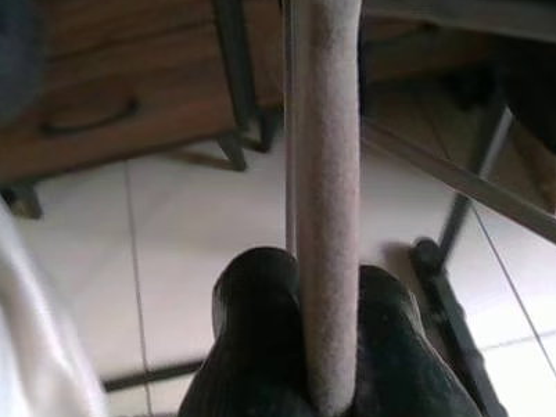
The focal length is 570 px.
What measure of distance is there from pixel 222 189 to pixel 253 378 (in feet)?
2.831

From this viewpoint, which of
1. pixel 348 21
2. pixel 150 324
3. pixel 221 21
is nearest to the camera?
pixel 348 21

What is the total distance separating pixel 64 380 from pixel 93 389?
0.032 metres

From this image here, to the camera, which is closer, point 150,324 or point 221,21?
point 221,21

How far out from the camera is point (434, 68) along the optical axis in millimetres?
802

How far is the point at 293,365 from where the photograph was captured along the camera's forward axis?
0.211ft

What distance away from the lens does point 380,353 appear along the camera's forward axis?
66 millimetres

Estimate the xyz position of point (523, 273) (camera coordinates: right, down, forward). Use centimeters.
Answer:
(34.9, 9.4, 80.9)

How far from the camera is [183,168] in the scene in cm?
94.8

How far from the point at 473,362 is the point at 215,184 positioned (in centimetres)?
47.1

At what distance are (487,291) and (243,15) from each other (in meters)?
0.500

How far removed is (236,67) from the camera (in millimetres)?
675

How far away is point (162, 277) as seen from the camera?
0.848 m

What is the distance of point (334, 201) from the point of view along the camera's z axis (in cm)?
5.7

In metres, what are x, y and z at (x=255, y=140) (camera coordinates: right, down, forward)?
(-0.038, -0.113, 0.948)

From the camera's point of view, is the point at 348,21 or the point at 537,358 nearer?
the point at 348,21

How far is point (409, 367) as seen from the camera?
0.064 metres
